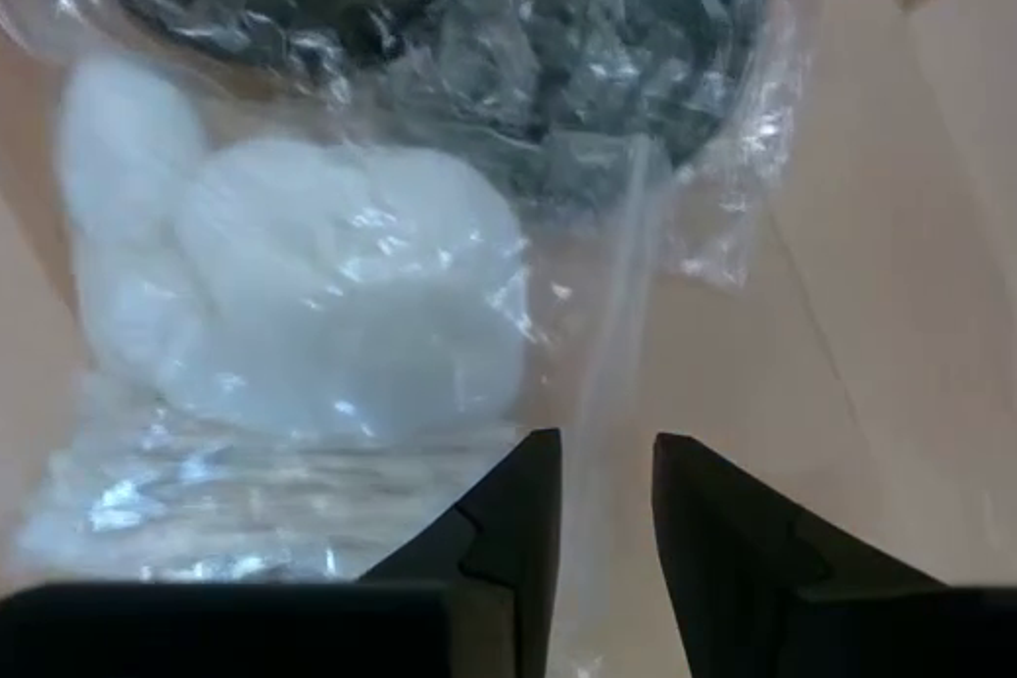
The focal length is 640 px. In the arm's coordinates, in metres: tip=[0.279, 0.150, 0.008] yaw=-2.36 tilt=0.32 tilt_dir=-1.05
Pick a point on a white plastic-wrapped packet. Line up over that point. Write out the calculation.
White plastic-wrapped packet: pixel (312, 310)
Going straight down, the gripper lands at: (590, 428)
Gap right in the image ≈ -0.047 m
Gap up in the image ≈ 0.024 m
Image right, in the arm's axes = (cos(yaw), sin(yaw)) = (cos(-2.36), sin(-2.36)) = (-0.710, -0.704)
Image up, in the arm's axes = (-sin(yaw), cos(yaw)) = (0.704, -0.710)
Move = gap right × image right + gap up × image up = -0.047 × (-0.710, -0.704) + 0.024 × (0.704, -0.710) = (0.050, 0.016) m
New position = tip + move = (0.279, 0.150) + (0.050, 0.016) = (0.329, 0.166) m
Length of the move = √(0.050² + 0.016²) = 0.052 m
Lined up already (within 0.02 m)? 0.052 ≥ 0.02, so no
